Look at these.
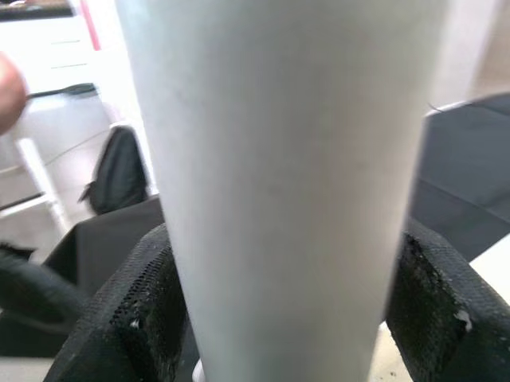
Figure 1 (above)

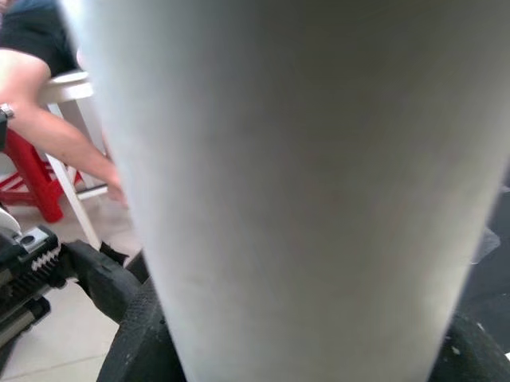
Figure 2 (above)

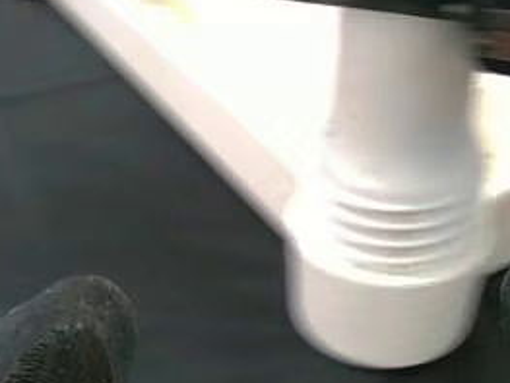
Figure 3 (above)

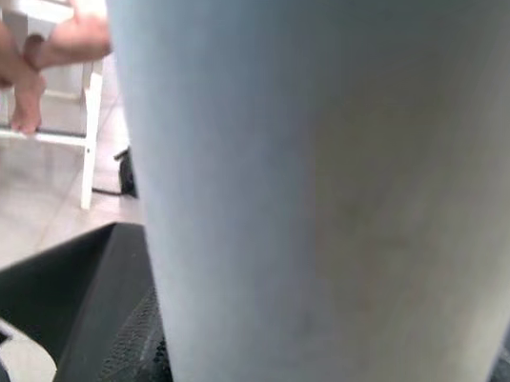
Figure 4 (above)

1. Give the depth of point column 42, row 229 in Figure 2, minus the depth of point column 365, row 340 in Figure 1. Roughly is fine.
11 cm.
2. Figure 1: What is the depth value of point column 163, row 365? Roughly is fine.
6 cm.
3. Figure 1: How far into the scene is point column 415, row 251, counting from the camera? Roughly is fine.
7 cm.
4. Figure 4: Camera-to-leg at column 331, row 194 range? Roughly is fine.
4 cm.
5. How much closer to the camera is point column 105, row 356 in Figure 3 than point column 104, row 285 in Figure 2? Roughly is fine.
6 cm.
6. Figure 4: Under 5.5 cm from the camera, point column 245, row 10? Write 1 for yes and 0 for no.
1
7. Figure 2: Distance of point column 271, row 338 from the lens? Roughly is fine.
6 cm.
